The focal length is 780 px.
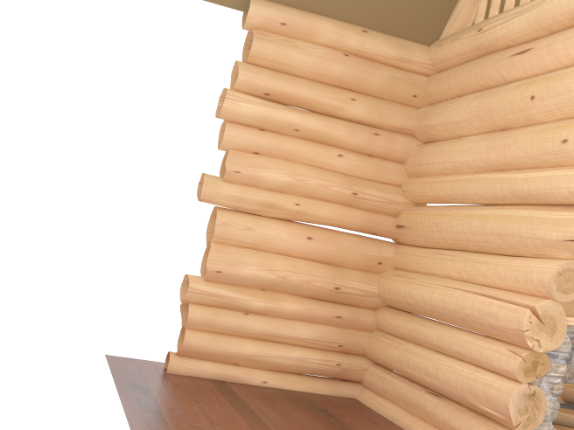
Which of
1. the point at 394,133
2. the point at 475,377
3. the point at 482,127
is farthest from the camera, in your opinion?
the point at 394,133

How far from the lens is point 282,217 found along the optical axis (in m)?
9.19

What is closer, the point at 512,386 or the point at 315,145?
the point at 512,386

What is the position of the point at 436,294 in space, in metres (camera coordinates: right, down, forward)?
(1.53, 0.82, 7.87)

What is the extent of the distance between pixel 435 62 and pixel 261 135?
91.4 inches

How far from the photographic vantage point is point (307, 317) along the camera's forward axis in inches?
361

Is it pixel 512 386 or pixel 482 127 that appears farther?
pixel 482 127

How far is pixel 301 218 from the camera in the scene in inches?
363

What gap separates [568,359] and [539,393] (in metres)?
1.83

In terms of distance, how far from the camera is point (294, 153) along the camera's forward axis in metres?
9.09

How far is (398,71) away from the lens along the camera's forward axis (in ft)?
30.9

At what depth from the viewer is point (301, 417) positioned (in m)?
7.68

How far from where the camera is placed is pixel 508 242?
716cm

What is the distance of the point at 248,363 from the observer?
899cm

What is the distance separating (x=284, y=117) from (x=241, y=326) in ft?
8.05

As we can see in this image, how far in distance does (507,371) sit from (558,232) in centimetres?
127

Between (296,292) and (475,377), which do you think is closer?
(475,377)

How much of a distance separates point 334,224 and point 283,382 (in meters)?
1.98

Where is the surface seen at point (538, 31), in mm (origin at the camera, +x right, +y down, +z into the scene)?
(2404, -1757, 7467)

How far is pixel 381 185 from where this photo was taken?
31.0 feet

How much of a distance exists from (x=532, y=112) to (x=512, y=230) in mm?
1106

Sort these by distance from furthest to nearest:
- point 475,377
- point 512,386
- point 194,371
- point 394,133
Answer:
point 394,133 > point 194,371 > point 475,377 > point 512,386

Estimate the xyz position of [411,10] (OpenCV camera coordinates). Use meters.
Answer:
(1.47, -2.41, 9.26)
